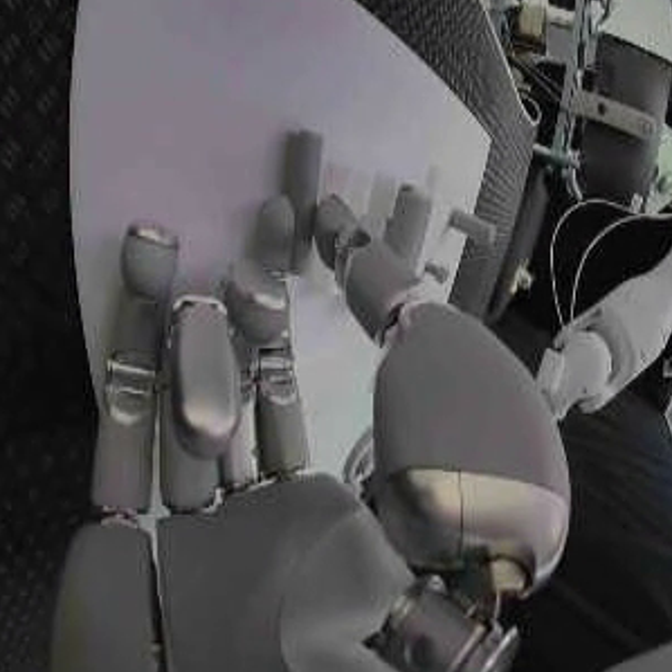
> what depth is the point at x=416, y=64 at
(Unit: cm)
15.7 cm
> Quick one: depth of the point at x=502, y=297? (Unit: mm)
1309 mm
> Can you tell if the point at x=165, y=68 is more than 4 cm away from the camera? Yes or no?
Yes
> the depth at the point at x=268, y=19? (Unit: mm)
85 mm
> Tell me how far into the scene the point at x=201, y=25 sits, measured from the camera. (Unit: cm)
7.0 cm
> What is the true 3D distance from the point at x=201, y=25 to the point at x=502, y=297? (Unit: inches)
58.8 in
